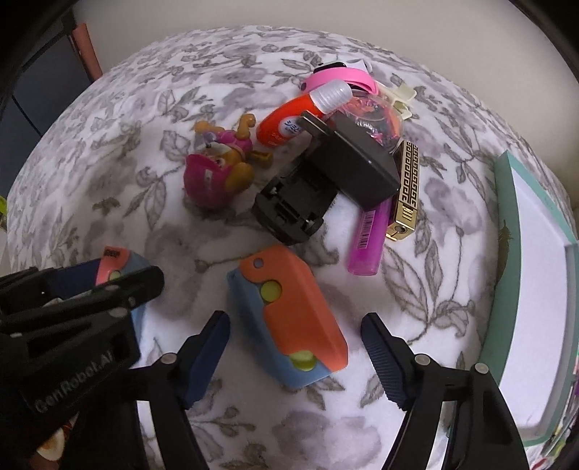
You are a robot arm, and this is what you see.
Q: Does the gap between the lens and the point at (290, 423) exceed 70mm?
(A) No
(B) Yes
A: B
Q: Compute the depth of the orange tube near (285, 122) in camera coordinates.
(A) 221mm
(B) 379mm
(C) 75mm
(D) 129mm
A: D
Q: What's the spatial distance between the orange-and-blue block near (289, 310) and the pink dog toy near (216, 173)?
(A) 41mm
(B) 81mm
A: B
Q: How far away from the viewer does the black charger near (358, 162) sit?
(A) 34mm
(B) 103mm
(C) 59mm
(D) 20mm
A: B
Q: For this image, is the camera closer to the point at (437, 139) or not, when compared with the orange-and-blue block near (289, 310)?
(A) No
(B) Yes
A: A
Q: How far does the purple lighter near (368, 242) lie from the point of view of this shot?
(A) 118mm
(B) 55mm
A: A
Q: the black toy car near (289, 206) vs the pink watch near (340, 75), which is further away
(A) the pink watch
(B) the black toy car
A: A
